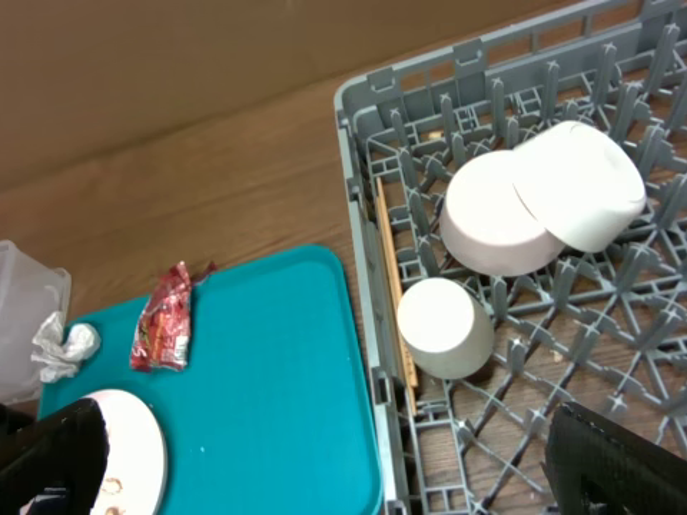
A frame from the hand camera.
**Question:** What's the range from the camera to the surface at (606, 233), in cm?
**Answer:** 38.3

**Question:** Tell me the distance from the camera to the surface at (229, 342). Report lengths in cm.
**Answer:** 53.3

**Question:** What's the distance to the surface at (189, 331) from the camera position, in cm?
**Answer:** 55.1

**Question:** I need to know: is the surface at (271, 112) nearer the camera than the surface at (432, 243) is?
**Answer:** No

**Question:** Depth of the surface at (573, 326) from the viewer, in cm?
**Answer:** 42.8

